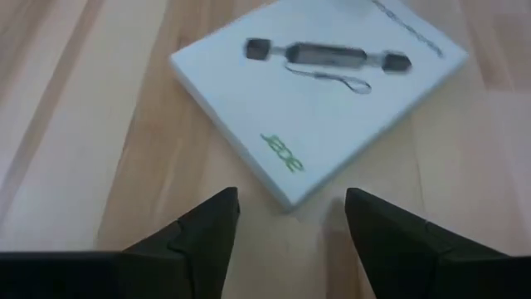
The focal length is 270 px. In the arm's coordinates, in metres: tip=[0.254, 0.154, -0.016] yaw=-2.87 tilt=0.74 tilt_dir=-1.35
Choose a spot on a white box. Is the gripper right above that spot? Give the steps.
White box: at (275, 108)
Where the gripper would land: (292, 195)
Error right in the image ≈ -0.007 m
Error up in the image ≈ 0.037 m
Image right, in the arm's axes = (cos(yaw), sin(yaw)) = (cos(-2.87), sin(-2.87)) = (-0.963, -0.268)
Image up, in the arm's axes = (-sin(yaw), cos(yaw)) = (0.268, -0.963)
Move = error right · image right + error up · image up = -0.007 · (-0.963, -0.268) + 0.037 · (0.268, -0.963) = (0.017, -0.034) m
Target = tip + move = (0.254, 0.154) + (0.017, -0.034) = (0.271, 0.120) m
Distance to move = √(0.017² + (-0.034)²) = 0.038 m
Lined up (within 0.02 m)? 0.038 ≥ 0.02, so no
